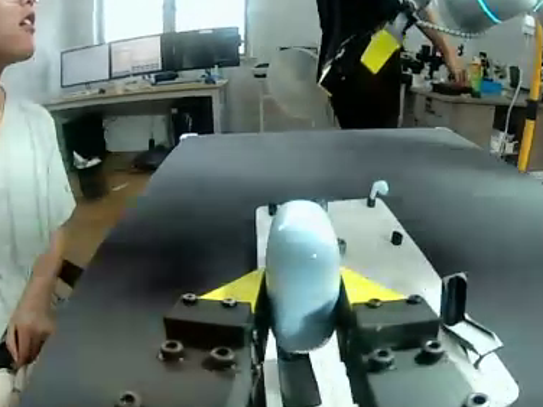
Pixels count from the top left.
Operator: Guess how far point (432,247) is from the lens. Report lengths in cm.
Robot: approx. 29 cm
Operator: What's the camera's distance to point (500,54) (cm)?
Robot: approx. 227 cm
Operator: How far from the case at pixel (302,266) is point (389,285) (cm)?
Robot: approx. 18 cm
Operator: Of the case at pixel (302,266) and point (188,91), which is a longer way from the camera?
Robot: point (188,91)
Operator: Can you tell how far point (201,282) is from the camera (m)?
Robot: approx. 0.27 m
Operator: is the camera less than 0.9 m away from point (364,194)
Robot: yes
